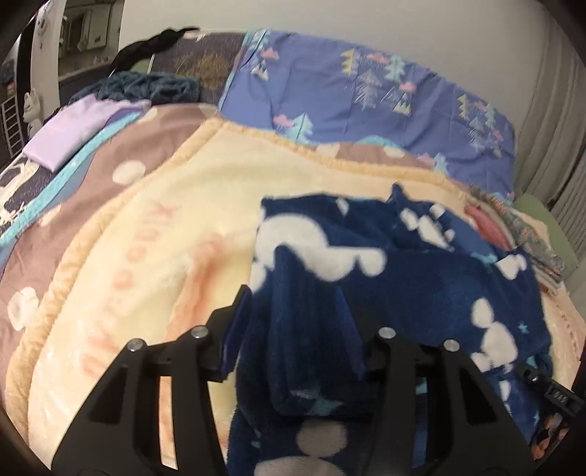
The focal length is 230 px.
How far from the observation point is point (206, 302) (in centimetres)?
17.1

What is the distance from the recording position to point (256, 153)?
1.467 feet

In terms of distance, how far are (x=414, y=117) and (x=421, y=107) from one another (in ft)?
0.23

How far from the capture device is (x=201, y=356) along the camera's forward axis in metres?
0.07

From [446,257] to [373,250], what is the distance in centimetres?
9.4

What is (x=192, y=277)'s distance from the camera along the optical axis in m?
0.18

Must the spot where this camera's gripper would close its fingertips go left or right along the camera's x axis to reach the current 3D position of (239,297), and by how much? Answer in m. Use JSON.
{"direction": "left", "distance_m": 0.026}

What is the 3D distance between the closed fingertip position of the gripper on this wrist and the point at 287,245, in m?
0.05

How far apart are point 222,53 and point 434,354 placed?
1094 mm

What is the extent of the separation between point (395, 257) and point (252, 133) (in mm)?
460

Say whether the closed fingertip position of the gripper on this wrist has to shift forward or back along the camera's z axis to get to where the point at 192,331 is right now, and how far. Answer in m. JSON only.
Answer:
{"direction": "back", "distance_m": 0.054}

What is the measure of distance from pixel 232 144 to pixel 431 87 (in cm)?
90.8

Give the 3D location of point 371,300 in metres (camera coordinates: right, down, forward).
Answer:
(0.059, 0.050, 0.158)

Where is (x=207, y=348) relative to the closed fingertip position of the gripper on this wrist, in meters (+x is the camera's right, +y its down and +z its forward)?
(-0.031, 0.007, -0.060)

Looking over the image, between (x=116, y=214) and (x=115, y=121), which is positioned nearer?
(x=116, y=214)

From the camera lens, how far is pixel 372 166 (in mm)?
519

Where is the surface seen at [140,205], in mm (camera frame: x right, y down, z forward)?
(-208, -38, 254)

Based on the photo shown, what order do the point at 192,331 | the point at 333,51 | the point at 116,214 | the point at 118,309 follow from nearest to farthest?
the point at 192,331, the point at 118,309, the point at 116,214, the point at 333,51

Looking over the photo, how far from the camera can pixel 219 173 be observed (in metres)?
0.36

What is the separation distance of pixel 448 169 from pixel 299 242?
939 millimetres

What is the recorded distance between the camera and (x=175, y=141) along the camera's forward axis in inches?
16.26

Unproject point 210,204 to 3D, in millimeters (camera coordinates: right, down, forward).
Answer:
(-110, -39, 286)

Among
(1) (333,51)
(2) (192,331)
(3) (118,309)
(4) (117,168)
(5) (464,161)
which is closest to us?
(2) (192,331)

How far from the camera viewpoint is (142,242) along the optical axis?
0.21 metres

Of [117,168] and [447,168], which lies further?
[447,168]

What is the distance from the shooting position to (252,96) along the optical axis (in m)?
0.72

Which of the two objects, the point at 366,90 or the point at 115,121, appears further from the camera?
the point at 366,90
